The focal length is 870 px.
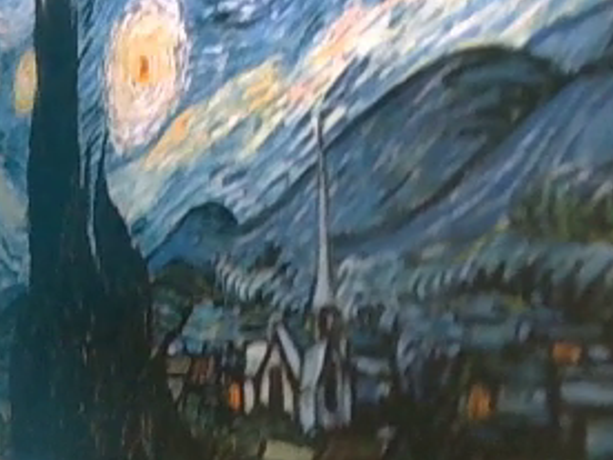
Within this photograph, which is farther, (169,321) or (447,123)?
(169,321)

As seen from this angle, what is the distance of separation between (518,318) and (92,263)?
78 millimetres

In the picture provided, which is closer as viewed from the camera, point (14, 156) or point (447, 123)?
point (447, 123)

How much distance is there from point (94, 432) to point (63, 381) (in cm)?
1.3

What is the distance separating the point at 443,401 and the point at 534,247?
0.017 meters

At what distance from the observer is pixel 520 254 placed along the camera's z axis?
0.250ft

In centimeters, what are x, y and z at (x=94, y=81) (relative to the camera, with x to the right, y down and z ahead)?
(-3.2, -2.2, 13.9)

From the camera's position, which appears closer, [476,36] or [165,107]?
[476,36]

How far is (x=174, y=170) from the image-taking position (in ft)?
0.392

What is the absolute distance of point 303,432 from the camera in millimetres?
94

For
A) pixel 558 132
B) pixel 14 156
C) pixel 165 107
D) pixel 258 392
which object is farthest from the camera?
pixel 14 156

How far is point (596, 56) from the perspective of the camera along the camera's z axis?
2.89 inches

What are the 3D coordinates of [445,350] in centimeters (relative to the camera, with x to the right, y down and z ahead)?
(1.3, 1.1, 8.1)

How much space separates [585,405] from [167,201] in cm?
6.8

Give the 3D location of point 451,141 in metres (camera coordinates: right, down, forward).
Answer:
(0.014, -0.008, 0.084)

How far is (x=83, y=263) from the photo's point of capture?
0.447 feet

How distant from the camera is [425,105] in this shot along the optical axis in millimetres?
87

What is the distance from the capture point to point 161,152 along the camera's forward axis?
0.403ft

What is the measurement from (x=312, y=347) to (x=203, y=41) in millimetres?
46

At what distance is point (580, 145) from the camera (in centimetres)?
7.3

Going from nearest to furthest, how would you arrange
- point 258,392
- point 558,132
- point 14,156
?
point 558,132 < point 258,392 < point 14,156

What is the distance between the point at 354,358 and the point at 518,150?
27mm

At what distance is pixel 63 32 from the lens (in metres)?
0.149
